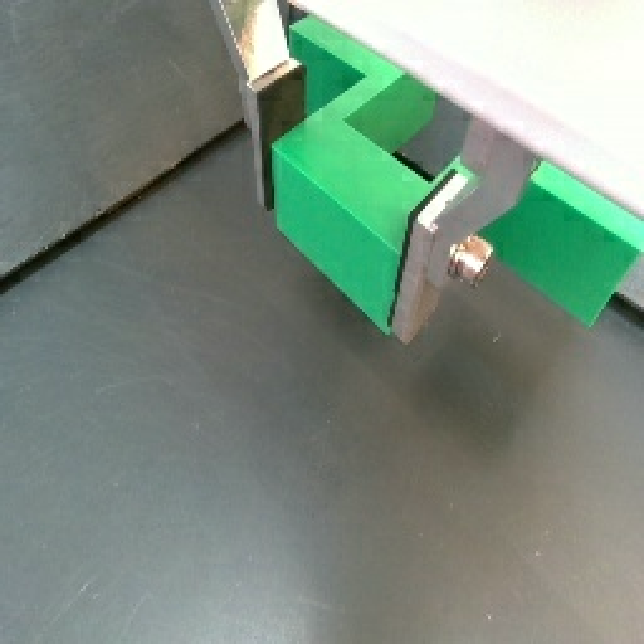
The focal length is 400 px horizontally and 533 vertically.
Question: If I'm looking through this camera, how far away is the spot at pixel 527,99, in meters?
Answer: 0.063 m

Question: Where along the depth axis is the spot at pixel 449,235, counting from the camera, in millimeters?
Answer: 108 mm

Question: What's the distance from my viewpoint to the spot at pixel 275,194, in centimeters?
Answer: 16.1 cm

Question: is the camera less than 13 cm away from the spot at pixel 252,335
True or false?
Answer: false

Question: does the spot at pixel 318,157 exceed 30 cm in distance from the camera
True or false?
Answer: false

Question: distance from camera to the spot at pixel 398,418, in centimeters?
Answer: 17.7 cm

